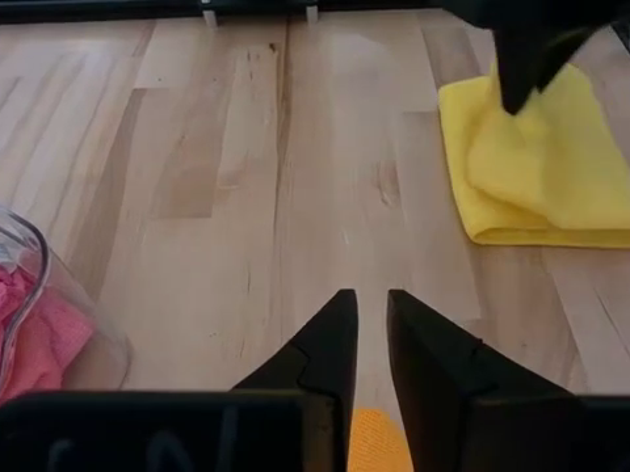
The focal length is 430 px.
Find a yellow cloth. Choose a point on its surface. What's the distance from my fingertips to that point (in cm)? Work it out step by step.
Where the fingertips would meet: at (379, 313), depth ≈ 11.0 cm
Yellow cloth: at (542, 182), depth ≈ 27.4 cm
Ahead = object depth - fingertip depth = 27.4 - 11.0 = 16.4 cm
Right of the fingertips ≈ 12.1 cm
Down from the fingertips ≈ -5.6 cm
Total distance = sqrt(ahead^2 + right^2 + down^2) = sqrt(16.4^2 + 12.1^2 + (-5.6)^2) = 21.1 cm
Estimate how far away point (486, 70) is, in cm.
39.4
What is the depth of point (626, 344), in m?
0.25
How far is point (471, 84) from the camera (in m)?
0.35
